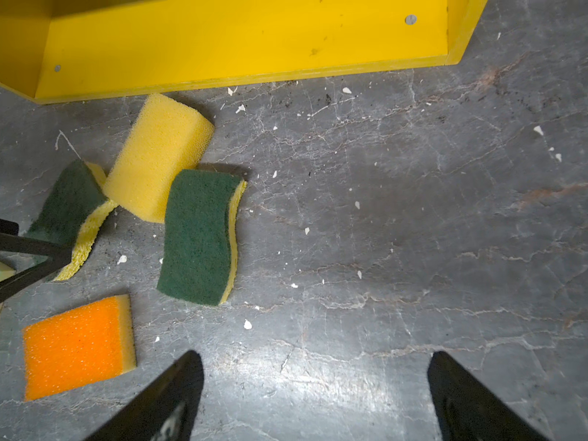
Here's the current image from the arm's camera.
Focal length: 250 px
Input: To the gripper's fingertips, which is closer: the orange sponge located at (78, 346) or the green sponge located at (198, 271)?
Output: The green sponge.
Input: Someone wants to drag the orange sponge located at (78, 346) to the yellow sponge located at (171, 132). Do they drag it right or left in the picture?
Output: Right.
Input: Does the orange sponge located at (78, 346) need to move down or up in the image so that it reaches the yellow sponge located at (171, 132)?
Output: Up.
